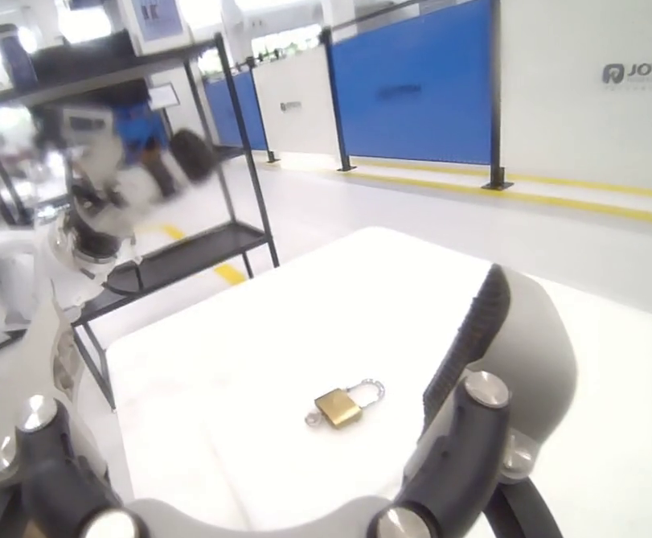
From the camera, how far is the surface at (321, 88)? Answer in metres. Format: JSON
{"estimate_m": 3.43}
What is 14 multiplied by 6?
14 multiplied by 6 is 84.
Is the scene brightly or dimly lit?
The scene is brightly lit, with some areas washed out to white.
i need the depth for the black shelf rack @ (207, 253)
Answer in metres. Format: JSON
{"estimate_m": 1.50}
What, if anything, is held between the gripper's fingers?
The gripper isn't holding anything.
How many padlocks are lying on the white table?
There is one padlock on the table.
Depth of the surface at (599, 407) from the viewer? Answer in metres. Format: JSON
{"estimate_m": 0.39}
